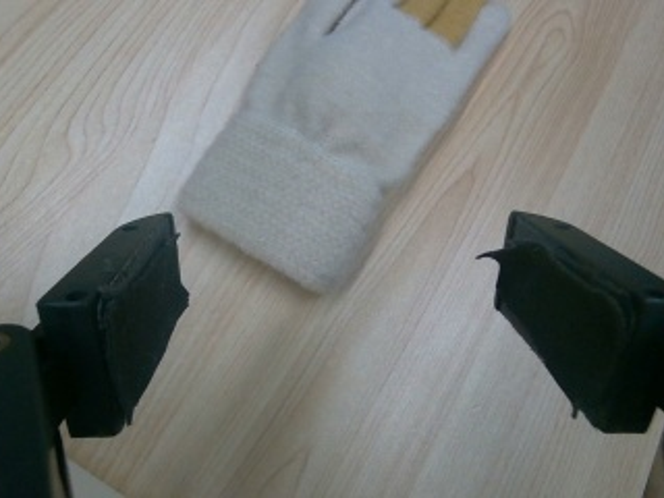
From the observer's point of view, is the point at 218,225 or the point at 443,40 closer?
the point at 218,225

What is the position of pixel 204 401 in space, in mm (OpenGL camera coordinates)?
(-49, -59, -171)

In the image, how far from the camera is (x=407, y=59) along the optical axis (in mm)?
210

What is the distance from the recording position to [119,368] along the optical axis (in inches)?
2.84

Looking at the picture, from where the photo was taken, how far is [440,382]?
186mm

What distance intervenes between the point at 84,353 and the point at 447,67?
201 millimetres

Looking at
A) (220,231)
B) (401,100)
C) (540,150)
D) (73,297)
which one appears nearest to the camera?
(73,297)

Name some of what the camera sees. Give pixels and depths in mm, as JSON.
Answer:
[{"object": "cream glove", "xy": [357, 133], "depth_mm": 190}]

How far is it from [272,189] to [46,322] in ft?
0.40

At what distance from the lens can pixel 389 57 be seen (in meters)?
0.21

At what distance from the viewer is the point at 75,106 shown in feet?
0.65

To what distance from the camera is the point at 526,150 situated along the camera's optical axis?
0.23m

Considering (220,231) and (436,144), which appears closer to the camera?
(220,231)

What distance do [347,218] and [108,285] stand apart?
0.12m

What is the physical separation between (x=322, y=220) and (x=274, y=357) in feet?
0.19

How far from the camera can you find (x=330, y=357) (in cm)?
18.3

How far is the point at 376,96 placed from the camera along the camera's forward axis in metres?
0.20

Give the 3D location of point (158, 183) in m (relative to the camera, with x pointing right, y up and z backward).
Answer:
(-0.076, 0.029, -0.193)
